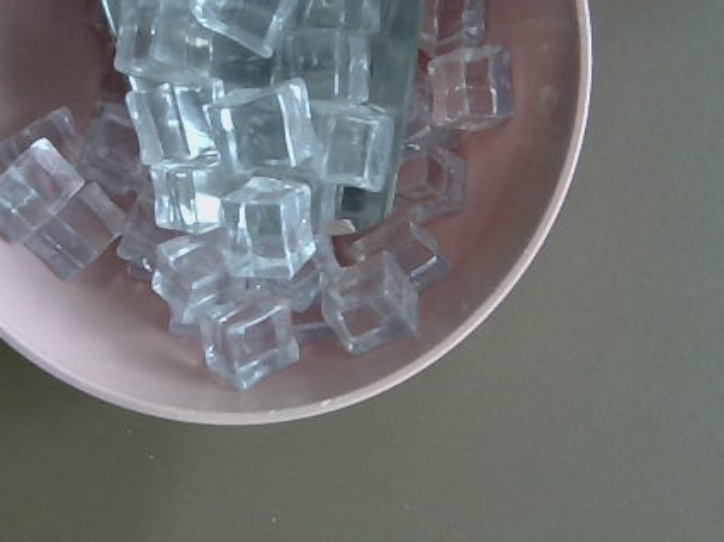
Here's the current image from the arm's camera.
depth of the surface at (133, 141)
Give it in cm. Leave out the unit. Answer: 25.5
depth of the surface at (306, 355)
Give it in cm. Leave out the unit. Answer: 25.1
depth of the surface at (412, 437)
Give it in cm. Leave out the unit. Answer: 32.8
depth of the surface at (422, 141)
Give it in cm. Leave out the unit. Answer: 26.6
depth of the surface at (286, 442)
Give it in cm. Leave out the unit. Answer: 32.7
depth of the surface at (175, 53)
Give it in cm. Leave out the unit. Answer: 22.0
